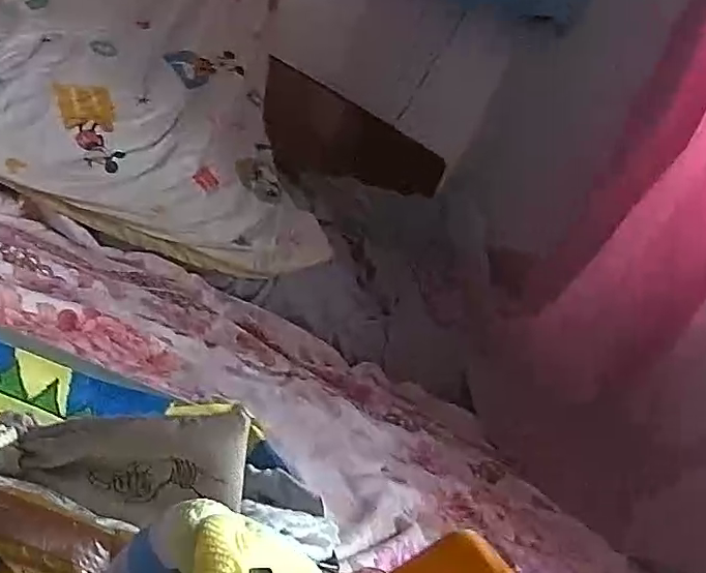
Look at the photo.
### What's the z-distance of the surface at (690, 422) from the camera, in cm? No need to be exact.
approximately 122 cm

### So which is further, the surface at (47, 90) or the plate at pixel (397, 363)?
I don't see any plate in this image.

### Can you see a beige pouch? True or false?
true

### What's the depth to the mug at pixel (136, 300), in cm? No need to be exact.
I'd need a view that shows the mug, and this one doesn't.

